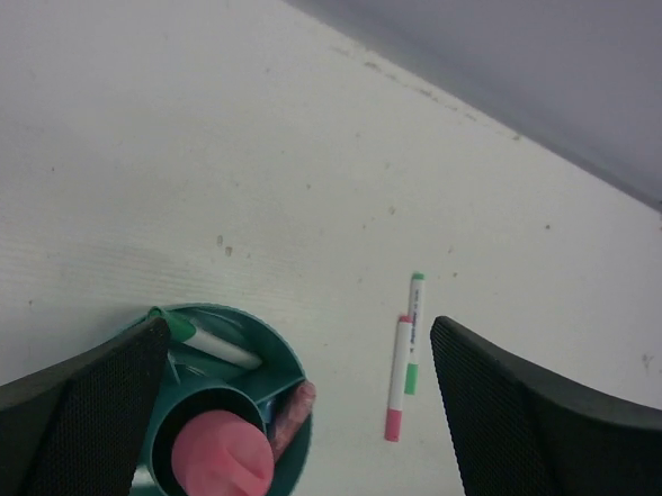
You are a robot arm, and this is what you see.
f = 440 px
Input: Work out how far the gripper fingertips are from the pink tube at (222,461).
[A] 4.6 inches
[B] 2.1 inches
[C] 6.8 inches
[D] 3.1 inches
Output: [D]
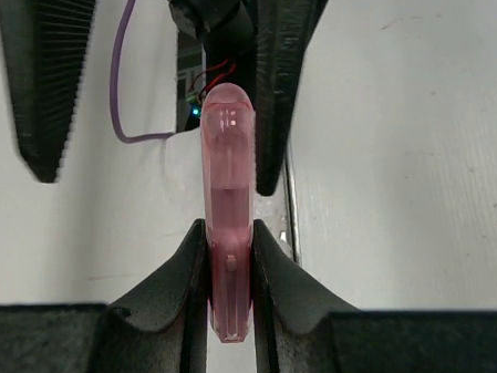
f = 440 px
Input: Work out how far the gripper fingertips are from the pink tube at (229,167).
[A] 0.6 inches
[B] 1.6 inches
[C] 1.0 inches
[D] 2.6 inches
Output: [B]
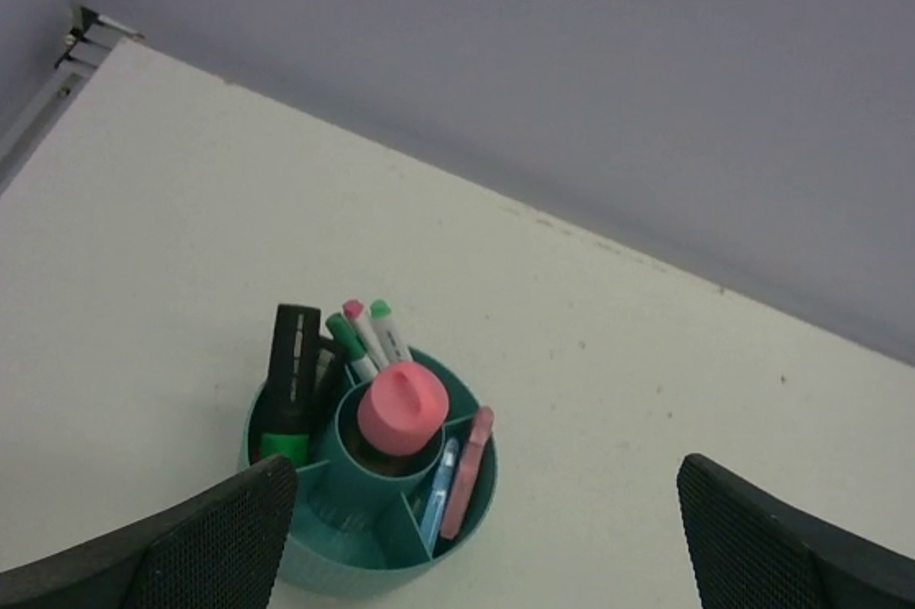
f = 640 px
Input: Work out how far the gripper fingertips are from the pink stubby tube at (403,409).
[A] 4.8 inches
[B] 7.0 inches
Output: [B]
